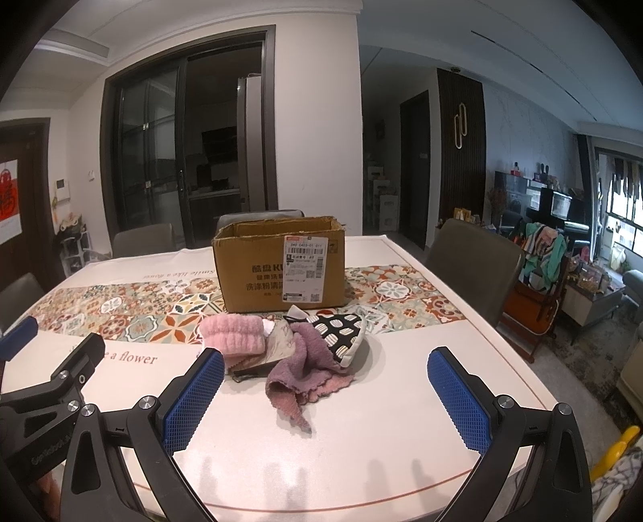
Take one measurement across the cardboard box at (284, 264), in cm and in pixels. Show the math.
Real size ≈ 22.9 cm
Endpoints: (216, 268), (344, 261)
Apparent size = √((344 - 216)² + (268 - 261)²) = 128 px
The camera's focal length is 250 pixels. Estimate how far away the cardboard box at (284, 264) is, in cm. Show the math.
Distance from the camera = focal length × real size / apparent size = 250 × 22.9 / 128 = 44.7 cm
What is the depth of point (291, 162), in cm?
152.2
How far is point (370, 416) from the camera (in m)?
0.25
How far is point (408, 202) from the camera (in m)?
3.41
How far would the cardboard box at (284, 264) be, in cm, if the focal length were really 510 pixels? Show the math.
Distance from the camera = focal length × real size / apparent size = 510 × 22.9 / 128 = 91.2 cm
